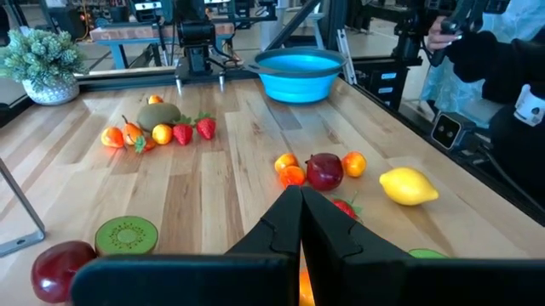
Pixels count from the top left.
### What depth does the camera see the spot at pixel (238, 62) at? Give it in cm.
Depth: 79.7 centimetres.

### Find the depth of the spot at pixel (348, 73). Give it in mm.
Depth: 711 millimetres.

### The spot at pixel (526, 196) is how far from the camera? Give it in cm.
It's roughly 33.7 centimetres from the lens.

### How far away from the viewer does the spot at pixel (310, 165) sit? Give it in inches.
13.7 inches or so.

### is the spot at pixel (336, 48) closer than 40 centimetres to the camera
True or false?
False.

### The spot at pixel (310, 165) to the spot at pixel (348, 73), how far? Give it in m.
approx 0.452 metres

